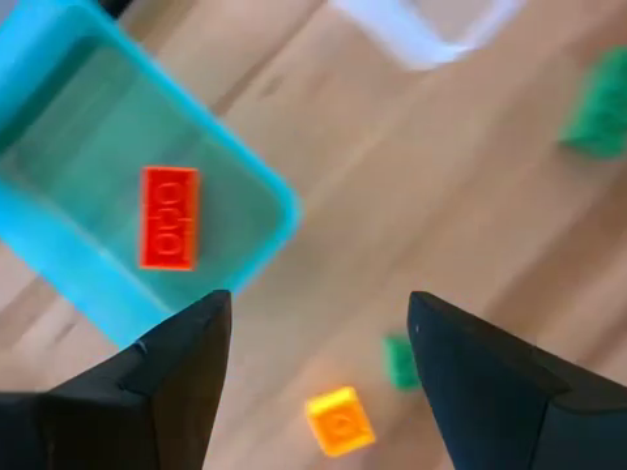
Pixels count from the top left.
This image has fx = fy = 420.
Query: From the camera's point of view, is the surface at (193, 381) or the surface at (489, 242) farther away?
Result: surface at (489, 242)
Query: how about the surface at (199, 176), is it farther than 60 cm from the camera
Yes or no?
Result: no
Query: Compute the depth of the surface at (3, 94) in camera coordinates. [centimeters] Roughly is fine. Number only.
Result: 24
Query: What distance separates the surface at (341, 306) from the camera? [centimeters] Roughly is fine. Number only.
Result: 29
Query: camera to the surface at (286, 256) distance pls
[centimeters] Roughly is fine. Number only.
Result: 29
Query: Kindly provide the distance between the surface at (193, 381) and the surface at (199, 176). [centimeters] Roughly is fine. Number only.
Result: 23
Query: Guess how far the surface at (35, 56) is from the lens. [centimeters] Roughly is fine. Number only.
Result: 24
Query: Quick check: how far is the surface at (3, 94) from the surface at (341, 306)? [centimeters] Roughly is fine. Number only.
Result: 25
